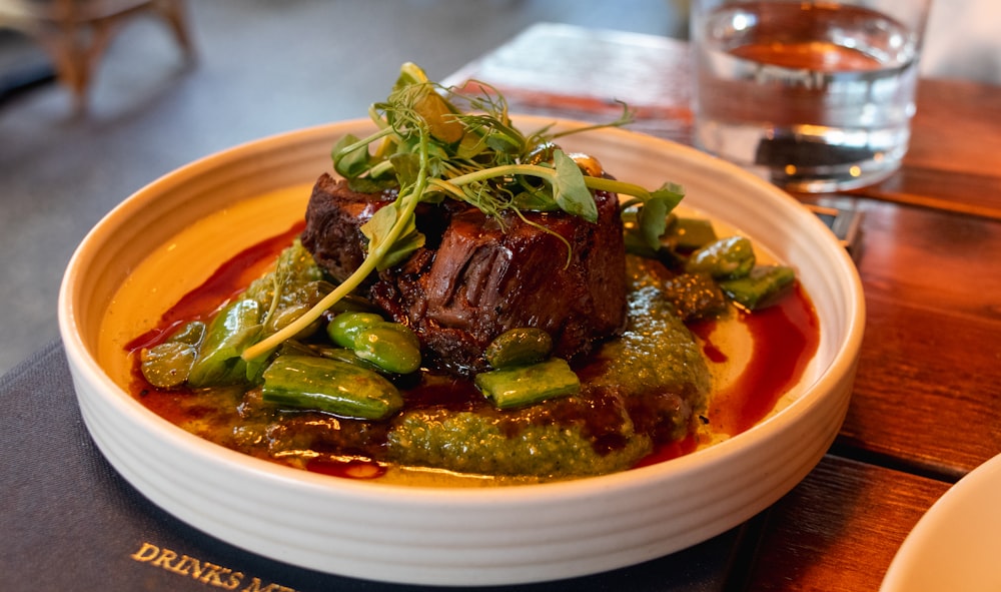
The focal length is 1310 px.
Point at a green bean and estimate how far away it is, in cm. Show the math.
Pixel: (329, 388)
Edges: (263, 376), (402, 401)
Apparent size = sqrt((402 - 263)**2 + (401 - 376)**2) = 141 px
True size ~ 3.6 cm
Depth = focal length * true size / apparent size = 1310 * 3.6 / 141 = 33.4 cm
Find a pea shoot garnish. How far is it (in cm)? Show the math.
Pixel: (460, 171)
Edges: (244, 352), (674, 183)
Apparent size = sqrt((674 - 244)**2 + (352 - 183)**2) = 462 px
True size ~ 12.8 cm
Depth = focal length * true size / apparent size = 1310 * 12.8 / 462 = 36.3 cm
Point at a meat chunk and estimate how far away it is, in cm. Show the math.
Pixel: (489, 274)
Edges: (303, 241), (625, 292)
Apparent size = sqrt((625 - 303)**2 + (292 - 241)**2) = 326 px
True size ~ 8.8 cm
Depth = focal length * true size / apparent size = 1310 * 8.8 / 326 = 35.4 cm
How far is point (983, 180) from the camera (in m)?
0.484
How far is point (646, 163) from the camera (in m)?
0.446
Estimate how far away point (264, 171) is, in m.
0.441
